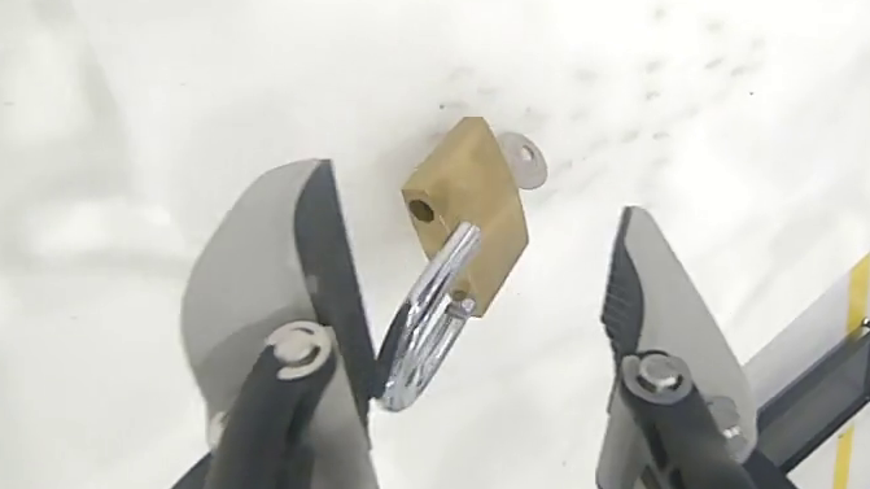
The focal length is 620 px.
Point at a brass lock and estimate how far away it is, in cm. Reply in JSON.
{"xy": [467, 180], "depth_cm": 16.8}
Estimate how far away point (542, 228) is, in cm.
22.0
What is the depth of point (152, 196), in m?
0.147
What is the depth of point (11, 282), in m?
0.138
